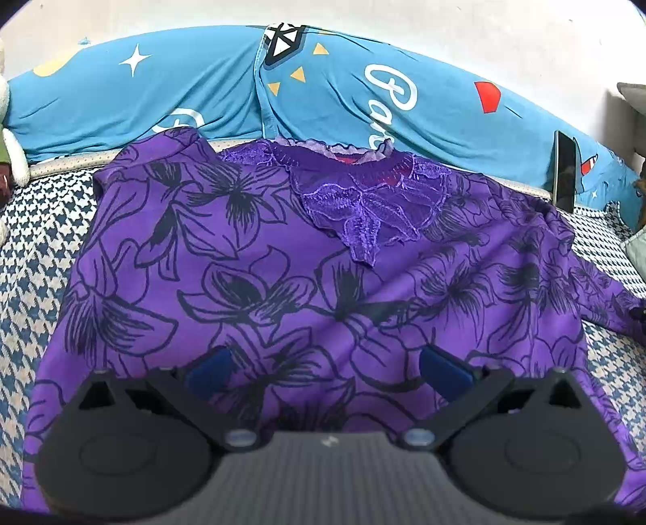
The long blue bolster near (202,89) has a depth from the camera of 30.4 centimetres.
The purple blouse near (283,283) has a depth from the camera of 18.3 centimetres.
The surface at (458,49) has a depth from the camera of 38.1 centimetres.
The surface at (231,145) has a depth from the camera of 33.3 centimetres.
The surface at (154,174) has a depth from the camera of 17.6 centimetres.
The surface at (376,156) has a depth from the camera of 35.1 centimetres.
